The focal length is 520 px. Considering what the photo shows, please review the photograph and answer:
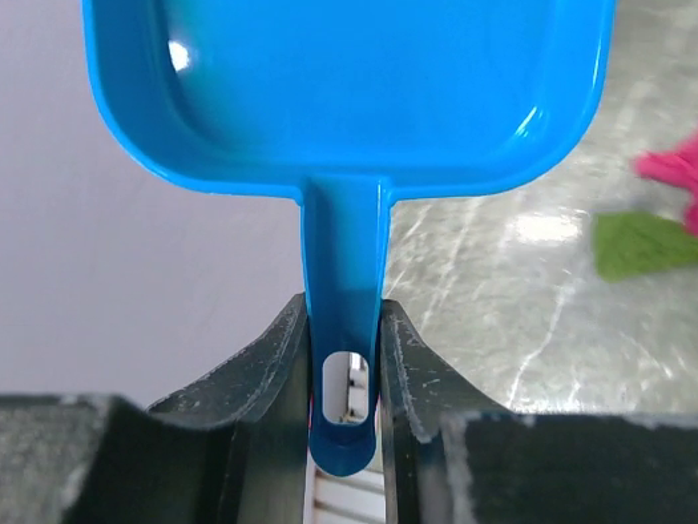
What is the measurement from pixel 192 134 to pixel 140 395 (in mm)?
270

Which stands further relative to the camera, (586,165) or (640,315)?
(586,165)

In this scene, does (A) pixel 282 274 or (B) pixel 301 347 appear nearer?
(B) pixel 301 347

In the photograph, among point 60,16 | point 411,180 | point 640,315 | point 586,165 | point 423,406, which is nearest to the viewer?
point 423,406

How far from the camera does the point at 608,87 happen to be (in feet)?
1.359

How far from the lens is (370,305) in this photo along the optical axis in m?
0.127

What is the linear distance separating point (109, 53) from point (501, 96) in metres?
0.094

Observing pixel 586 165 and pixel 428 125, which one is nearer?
pixel 428 125

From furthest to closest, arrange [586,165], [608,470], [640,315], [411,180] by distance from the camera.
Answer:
[586,165], [640,315], [411,180], [608,470]

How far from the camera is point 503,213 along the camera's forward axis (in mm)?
453

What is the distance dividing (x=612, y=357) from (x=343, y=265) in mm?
354

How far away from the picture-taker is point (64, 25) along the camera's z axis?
0.306 m

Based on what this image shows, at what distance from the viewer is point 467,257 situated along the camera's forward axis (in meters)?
0.469

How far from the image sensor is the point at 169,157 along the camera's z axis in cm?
12.6

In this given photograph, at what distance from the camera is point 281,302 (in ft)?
1.560

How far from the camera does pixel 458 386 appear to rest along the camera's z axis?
8.3 cm

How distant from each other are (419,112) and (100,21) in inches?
3.02

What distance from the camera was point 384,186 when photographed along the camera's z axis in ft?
0.398

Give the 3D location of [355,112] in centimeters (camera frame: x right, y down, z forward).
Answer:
(0.2, -3.8, 13.2)

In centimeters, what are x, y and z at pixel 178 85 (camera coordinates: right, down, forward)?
(-4.4, -4.5, 13.4)

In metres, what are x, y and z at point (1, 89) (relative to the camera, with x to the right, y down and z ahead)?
(-0.184, -0.092, 0.280)

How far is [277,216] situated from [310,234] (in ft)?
1.146

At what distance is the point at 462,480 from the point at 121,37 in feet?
0.413
